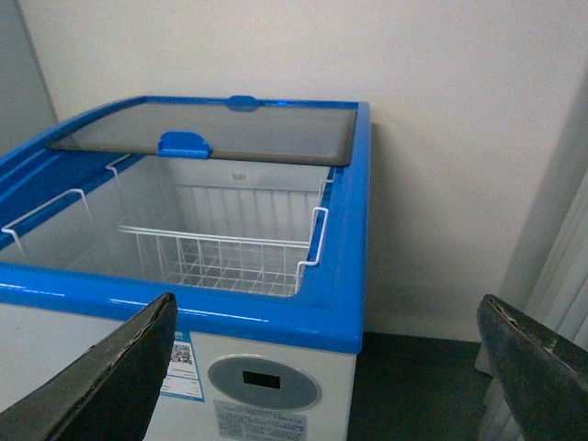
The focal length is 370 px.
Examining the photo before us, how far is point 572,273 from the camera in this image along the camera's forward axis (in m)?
0.645

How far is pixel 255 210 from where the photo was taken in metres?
0.928

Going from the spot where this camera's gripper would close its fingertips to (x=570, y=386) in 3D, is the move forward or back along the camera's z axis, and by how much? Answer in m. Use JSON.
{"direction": "back", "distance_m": 0.030}

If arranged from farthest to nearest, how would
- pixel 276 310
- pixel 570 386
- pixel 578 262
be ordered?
pixel 578 262
pixel 276 310
pixel 570 386

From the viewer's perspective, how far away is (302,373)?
328 mm

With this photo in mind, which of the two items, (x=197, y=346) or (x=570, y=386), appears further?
(x=197, y=346)

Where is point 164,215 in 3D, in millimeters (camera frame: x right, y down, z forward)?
(-304, -22, 858)

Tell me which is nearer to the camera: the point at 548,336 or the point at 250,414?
the point at 548,336

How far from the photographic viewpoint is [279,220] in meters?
0.922

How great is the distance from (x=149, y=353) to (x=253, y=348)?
257 mm

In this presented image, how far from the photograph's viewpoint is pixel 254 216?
93.6 centimetres

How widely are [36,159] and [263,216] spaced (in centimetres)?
49.2

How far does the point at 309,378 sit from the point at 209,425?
0.156 meters

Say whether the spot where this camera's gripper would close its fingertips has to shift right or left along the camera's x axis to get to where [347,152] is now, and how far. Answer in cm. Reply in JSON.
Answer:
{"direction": "right", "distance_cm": 7.2}

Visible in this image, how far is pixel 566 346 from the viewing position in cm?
7.7

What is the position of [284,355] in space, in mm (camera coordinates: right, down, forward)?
(-9, 115, 322)

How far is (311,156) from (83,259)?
419 millimetres

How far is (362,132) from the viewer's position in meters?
0.631

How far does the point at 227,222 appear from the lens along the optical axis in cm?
96.7

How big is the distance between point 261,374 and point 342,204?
212 mm

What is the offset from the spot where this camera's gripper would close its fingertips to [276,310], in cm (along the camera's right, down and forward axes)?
(-2.3, 5.0, 21.3)

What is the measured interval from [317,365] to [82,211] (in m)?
0.501

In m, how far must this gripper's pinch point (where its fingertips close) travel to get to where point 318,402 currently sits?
0.289

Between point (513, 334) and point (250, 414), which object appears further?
point (250, 414)

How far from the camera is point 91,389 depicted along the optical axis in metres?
0.065

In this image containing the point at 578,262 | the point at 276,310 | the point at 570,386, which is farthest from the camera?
the point at 578,262

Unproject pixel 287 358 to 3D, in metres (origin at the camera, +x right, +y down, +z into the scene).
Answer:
(-0.006, 0.118, 0.323)
